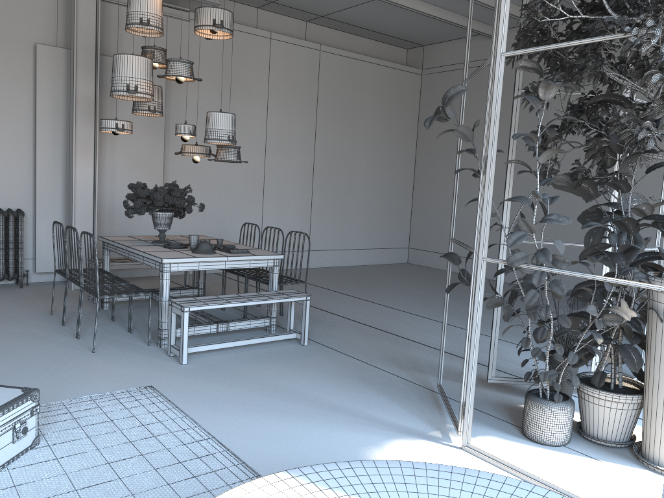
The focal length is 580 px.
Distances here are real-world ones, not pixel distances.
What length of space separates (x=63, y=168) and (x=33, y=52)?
145cm

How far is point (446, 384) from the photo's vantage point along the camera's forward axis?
14.7ft

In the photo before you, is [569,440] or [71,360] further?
[71,360]

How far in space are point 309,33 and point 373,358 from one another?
706 centimetres

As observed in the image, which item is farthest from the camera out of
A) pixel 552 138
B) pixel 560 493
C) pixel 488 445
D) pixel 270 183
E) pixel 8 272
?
pixel 270 183

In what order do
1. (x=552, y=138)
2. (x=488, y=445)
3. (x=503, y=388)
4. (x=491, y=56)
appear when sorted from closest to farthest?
1. (x=491, y=56)
2. (x=488, y=445)
3. (x=552, y=138)
4. (x=503, y=388)

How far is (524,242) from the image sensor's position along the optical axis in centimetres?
429

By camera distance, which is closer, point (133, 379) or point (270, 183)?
point (133, 379)

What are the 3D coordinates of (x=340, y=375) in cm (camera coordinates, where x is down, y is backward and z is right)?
(100, -457, 6)

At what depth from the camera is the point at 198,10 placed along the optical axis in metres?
5.84

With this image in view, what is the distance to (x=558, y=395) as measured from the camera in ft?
11.4

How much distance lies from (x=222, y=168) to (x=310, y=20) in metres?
3.23

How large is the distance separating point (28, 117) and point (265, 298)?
444 cm

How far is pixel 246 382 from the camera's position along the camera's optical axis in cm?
427

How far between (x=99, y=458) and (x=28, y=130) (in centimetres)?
562

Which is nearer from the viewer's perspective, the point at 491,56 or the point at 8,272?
the point at 491,56

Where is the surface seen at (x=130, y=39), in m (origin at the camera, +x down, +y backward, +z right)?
(-2.86, -7.87, -2.76)

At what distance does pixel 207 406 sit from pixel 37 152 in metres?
4.99

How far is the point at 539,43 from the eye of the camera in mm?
3793

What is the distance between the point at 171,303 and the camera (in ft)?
15.5

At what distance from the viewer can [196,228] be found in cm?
882

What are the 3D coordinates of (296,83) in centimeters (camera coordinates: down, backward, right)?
(-277, -961, -59)

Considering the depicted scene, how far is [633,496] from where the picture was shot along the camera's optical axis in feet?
9.71
